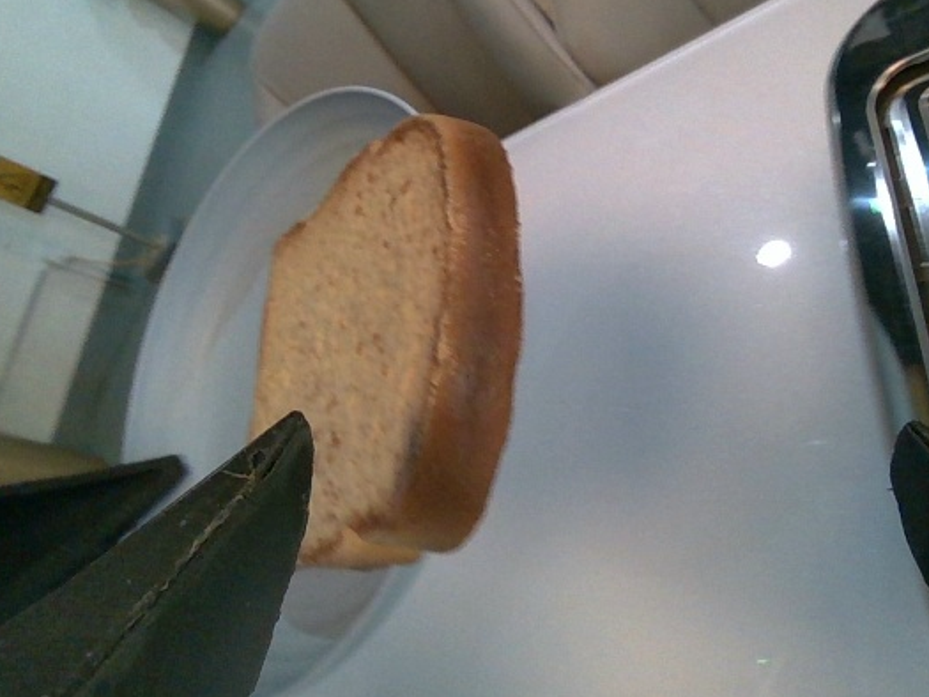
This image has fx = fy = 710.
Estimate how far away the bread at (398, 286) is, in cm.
17.0
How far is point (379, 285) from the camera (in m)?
0.18
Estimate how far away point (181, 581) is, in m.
0.07
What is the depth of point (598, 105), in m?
0.64
